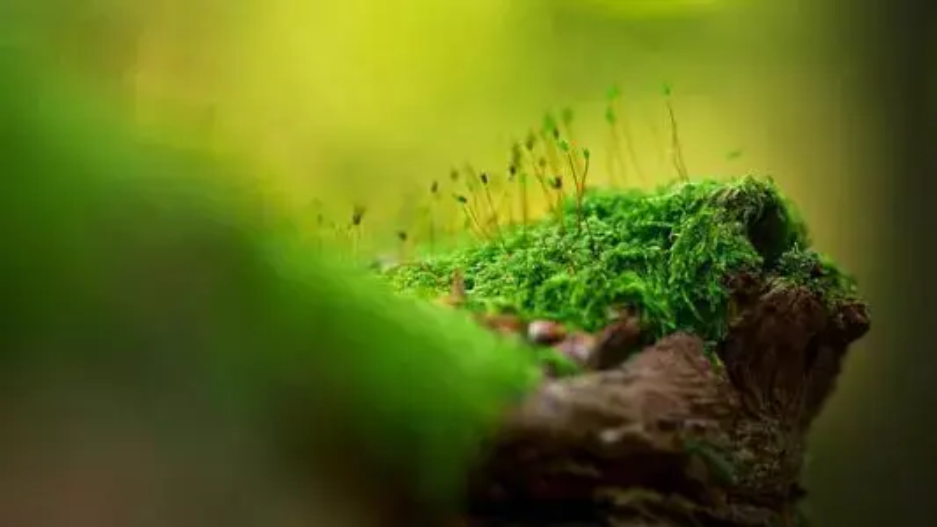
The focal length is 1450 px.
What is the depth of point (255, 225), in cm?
29.6
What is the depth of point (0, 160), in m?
0.270
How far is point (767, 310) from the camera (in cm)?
37.5
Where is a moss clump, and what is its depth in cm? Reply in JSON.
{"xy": [637, 257], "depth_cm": 37.4}
